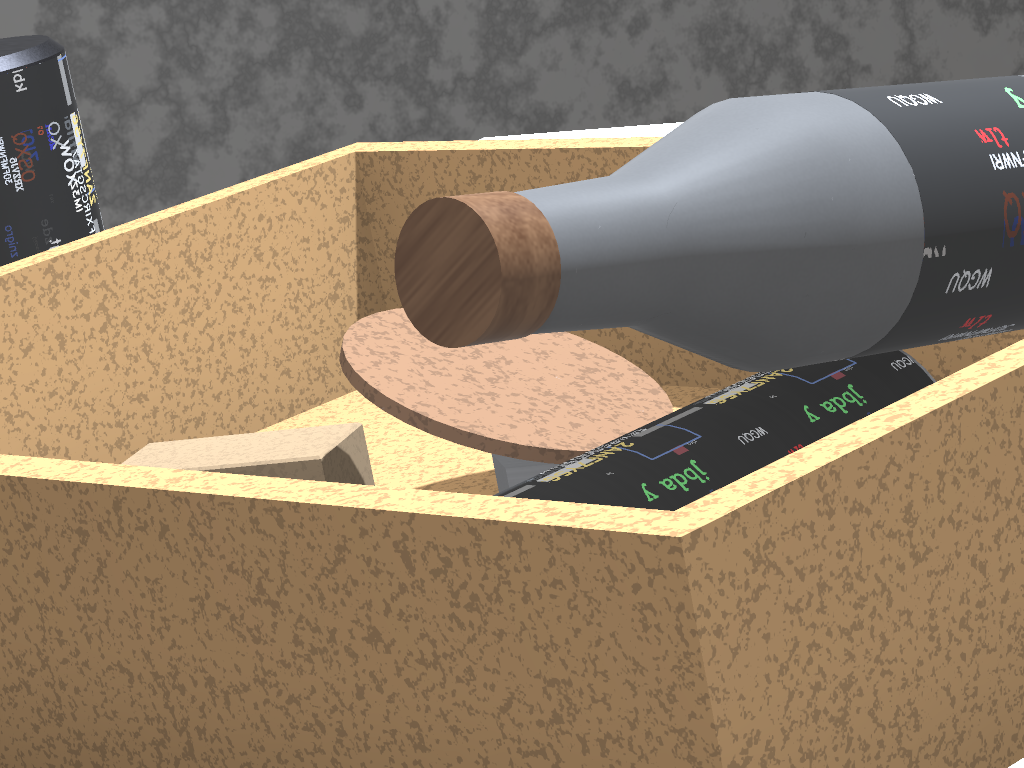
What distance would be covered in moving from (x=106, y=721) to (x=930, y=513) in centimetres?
19.6

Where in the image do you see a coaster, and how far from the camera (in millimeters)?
[501, 389], 887 millimeters

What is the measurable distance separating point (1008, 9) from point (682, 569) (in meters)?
3.793

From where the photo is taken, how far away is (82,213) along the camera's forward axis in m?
1.100

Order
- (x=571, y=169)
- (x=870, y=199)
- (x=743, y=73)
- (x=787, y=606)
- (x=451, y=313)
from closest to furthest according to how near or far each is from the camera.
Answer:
(x=787, y=606), (x=451, y=313), (x=870, y=199), (x=571, y=169), (x=743, y=73)

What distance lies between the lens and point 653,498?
721 millimetres

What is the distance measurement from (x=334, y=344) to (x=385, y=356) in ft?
0.572

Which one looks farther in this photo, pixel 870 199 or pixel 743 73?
pixel 743 73

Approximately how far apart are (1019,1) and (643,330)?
3.684 meters

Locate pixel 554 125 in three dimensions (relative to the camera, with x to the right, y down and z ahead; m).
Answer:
(0.049, -0.300, 3.971)

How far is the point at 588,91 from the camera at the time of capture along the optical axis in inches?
157.12

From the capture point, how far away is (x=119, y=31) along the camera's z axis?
366.5 cm

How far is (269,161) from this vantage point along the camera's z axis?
377.8 centimetres

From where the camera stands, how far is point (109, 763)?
2.436ft

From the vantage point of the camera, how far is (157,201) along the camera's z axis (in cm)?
371.0

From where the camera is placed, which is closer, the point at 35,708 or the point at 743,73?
the point at 35,708

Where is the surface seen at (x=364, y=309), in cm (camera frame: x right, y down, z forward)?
(-4.6, -2.3, 107.1)

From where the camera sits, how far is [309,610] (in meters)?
0.678
